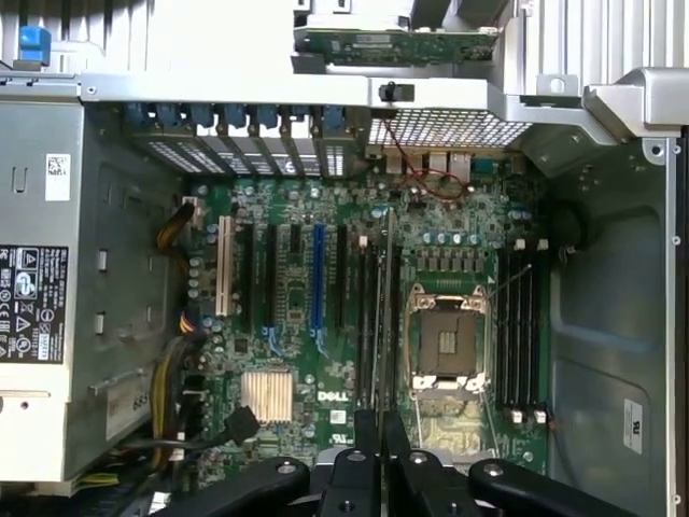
1. Camera distance of the single CPU socket near (445, 345), in cm? Leave out the unit.
37.6
2. Camera distance of the motherboard near (281, 355), in cm? Leave out the unit.
37.7
3. Camera distance of the surface at (90, 211), in cm? Leave out the unit.
24.2
4. Camera distance of the surface at (455, 196), in cm? Leave out the unit.
38.1
